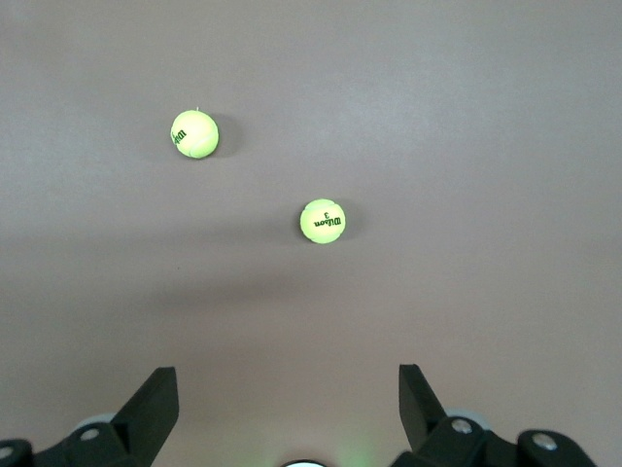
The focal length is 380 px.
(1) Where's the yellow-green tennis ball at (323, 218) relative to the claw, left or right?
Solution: right
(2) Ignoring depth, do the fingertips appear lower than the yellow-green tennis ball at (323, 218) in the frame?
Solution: yes
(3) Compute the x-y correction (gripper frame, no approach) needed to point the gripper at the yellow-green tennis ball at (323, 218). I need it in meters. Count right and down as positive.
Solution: (0.029, -0.039)
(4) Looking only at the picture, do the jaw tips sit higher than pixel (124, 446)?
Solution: yes
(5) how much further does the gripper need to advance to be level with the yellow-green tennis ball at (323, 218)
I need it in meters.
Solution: 0.394
